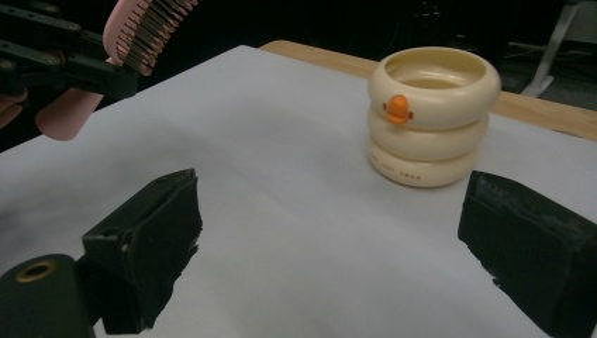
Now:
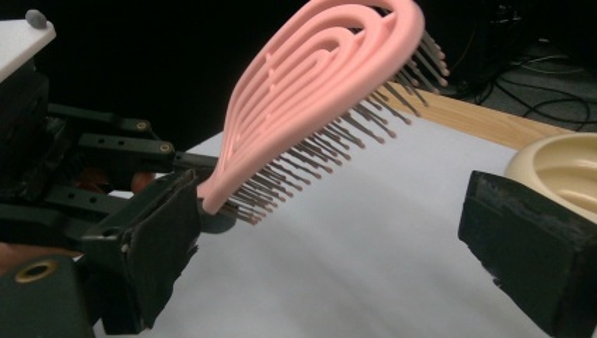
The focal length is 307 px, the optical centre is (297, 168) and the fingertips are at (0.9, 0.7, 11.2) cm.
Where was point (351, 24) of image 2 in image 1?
out of view
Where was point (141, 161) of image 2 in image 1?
[51, 36]
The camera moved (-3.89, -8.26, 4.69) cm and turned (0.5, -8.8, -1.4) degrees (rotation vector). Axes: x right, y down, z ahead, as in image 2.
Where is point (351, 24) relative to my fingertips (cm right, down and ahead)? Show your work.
In image 1: out of view, so can't triangulate
Depth ≈ 10.0 cm
Right of the camera = (x − centre x) × depth ÷ focal length = (351 − 297) × 10.0 ÷ 307 = 1.8 cm
Down from the camera = (y − centre y) × depth ÷ focal length = (24 − 168) × 10.0 ÷ 307 = -4.7 cm
Offset = (right, down, depth) − fingertips = (1.8, -4.7, 10.0) − (0.9, 0.7, 11.2) = (0.9, -5.4, -1.2) cm
If I closed now, would that point be between the fingertips? no
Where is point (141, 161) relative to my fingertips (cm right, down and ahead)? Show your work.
In image 1: (51, 36)
Lens distortion: small
Without the rotation = (51, 36) rotated by (-0.5, 8.8, 1.4) degrees = (124, 47)
Shift in y = 47 − 161 = -114 px
Pixels from centre = 47 − 168 = -121 px
Depth = (focal length × move down − pixels from centre × move ahead) ÷ shift = (307 × (-8.26) − (-121) × 4.69) ÷ (-114) = (-2535.82 − (-567.49)) ÷ (-114) = -1968.33 ÷ (-114) = 17.3 cm
Right of the camera = (x − centre x) × depth ÷ focal length = (141 − 297) × 17.3 ÷ 307 = -8.8 cm
Down from the camera = (y − centre y) × depth ÷ focal length = (161 − 168) × 17.3 ÷ 307 = -0.4 cm
Offset = (right, down, depth) − fingertips = (-8.8, -0.4, 17.3) − (0.9, 0.7, 11.2) = (-9.7, -1.1, 6.1) cm
If I closed now, would that point be between the fingertips? no
